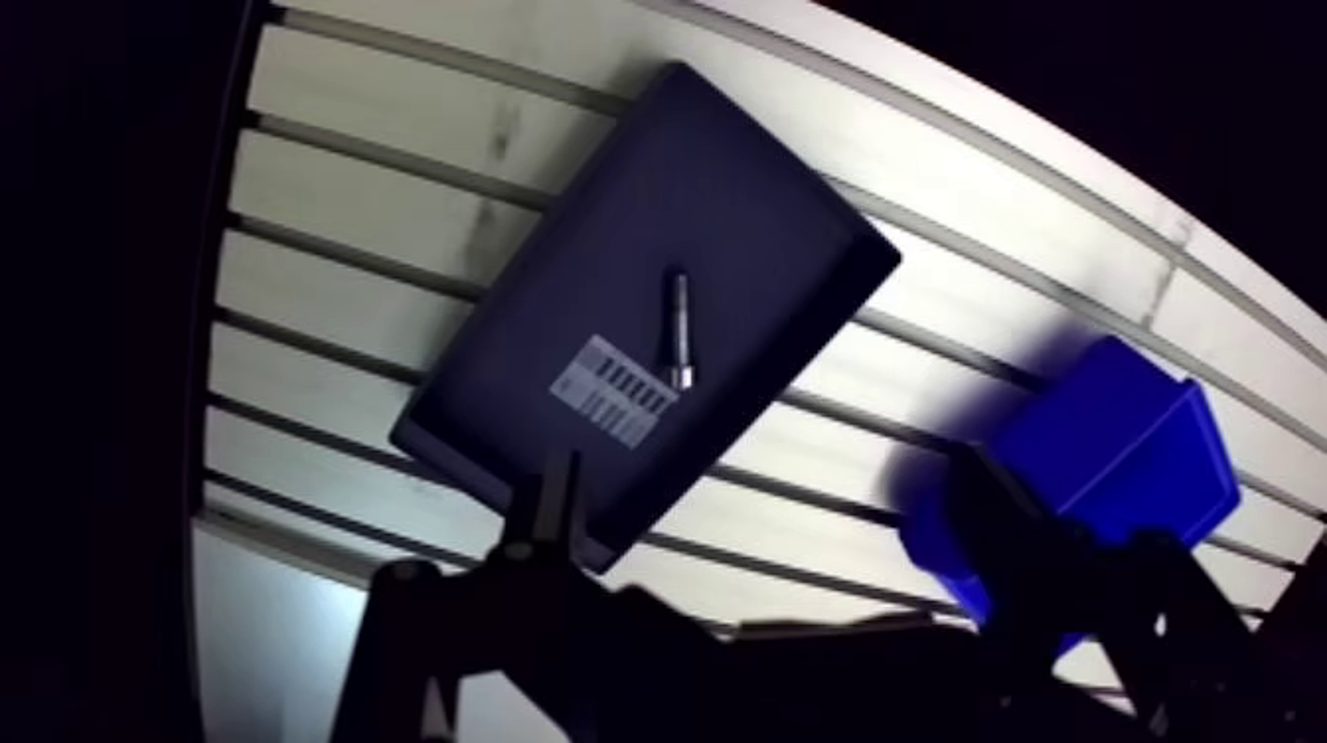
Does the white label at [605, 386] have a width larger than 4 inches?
No.
